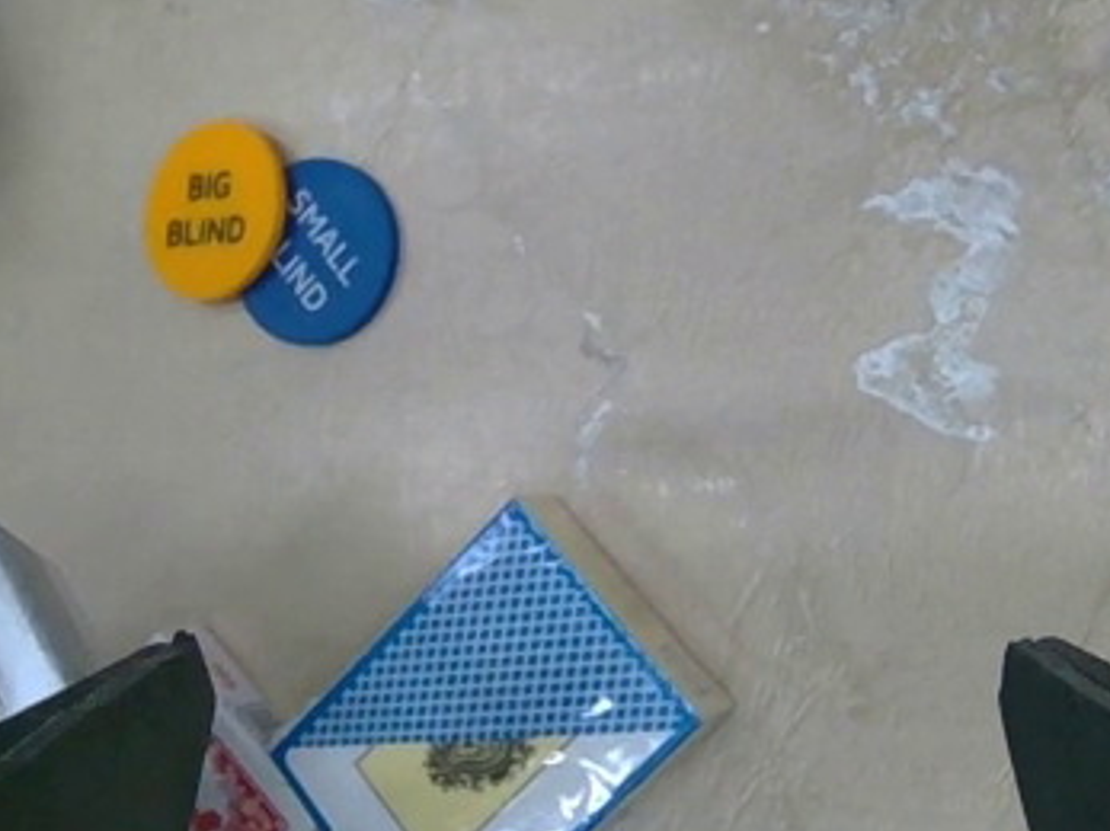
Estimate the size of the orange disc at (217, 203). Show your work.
Actual size ≈ 4.9 cm
Edge pixels: (217, 123), (217, 302)
Apparent size = 302 − 123 = 179 px
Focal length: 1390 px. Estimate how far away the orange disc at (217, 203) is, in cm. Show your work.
Depth = focal length × actual size ÷ apparent size = 1390 × 4.9 ÷ 179 = 38.1 cm
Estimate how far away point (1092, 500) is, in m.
0.29
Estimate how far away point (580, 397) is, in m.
0.33
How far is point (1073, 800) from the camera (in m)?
0.12
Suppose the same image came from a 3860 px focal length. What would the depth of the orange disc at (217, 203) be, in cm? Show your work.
Depth = focal length × actual size ÷ apparent size = 3860 × 4.9 ÷ 179 = 105.7 cm
